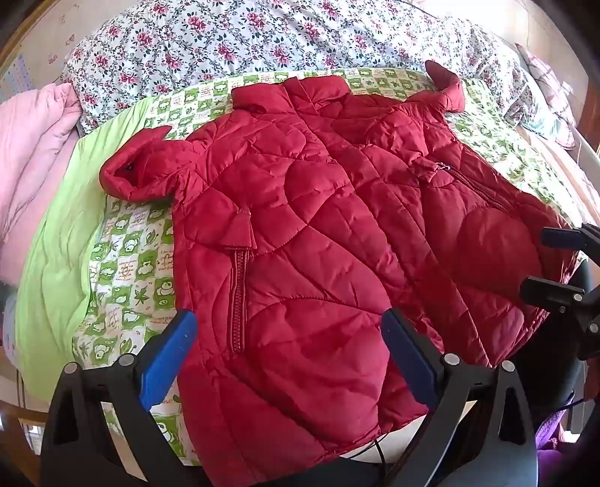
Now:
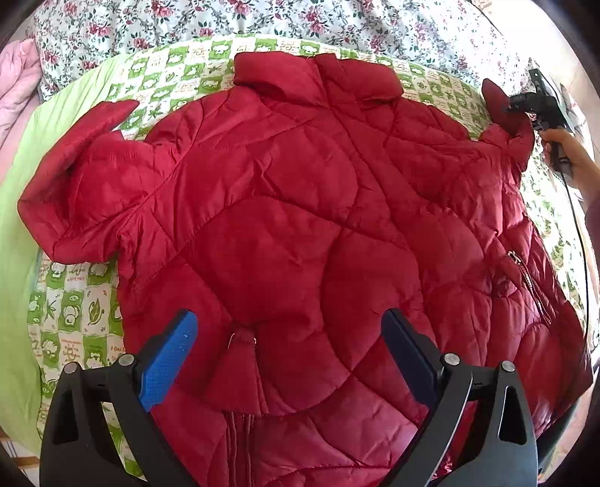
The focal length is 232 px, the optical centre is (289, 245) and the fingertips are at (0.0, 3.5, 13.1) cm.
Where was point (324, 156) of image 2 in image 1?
[285, 132]
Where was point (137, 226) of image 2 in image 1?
[187, 174]
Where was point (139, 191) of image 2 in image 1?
[186, 161]
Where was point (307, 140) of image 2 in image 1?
[277, 128]
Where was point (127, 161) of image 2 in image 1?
[178, 149]
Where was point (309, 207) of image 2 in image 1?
[276, 154]
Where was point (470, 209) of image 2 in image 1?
[388, 141]
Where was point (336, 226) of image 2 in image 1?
[291, 159]
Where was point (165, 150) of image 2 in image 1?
[199, 143]
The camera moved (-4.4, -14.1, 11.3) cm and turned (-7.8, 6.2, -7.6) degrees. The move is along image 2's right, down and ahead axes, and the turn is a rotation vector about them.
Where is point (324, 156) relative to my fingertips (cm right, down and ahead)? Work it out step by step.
Same point in image 1: (285, 132)
Lens distortion: too large to triangulate
Depth by eye: about 19.2 cm
Right of the camera: about 3.1 cm
Down from the camera: about -7.8 cm
From the fingertips = (right, down, depth) - fingertips = (3.1, -7.8, 19.2) - (0.0, 3.5, 13.1) = (3.1, -11.3, 6.1) cm
Between the fingers? no
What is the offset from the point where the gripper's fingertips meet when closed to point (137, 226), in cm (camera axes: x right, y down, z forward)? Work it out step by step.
Same point in image 1: (187, 174)
Lens distortion: too large to triangulate
Depth by eye: about 14.5 cm
Right of the camera: about -11.2 cm
Down from the camera: about -1.4 cm
From the fingertips = (right, down, depth) - fingertips = (-11.2, -1.4, 14.5) - (0.0, 3.5, 13.1) = (-11.2, -4.9, 1.4) cm
Between the fingers? no
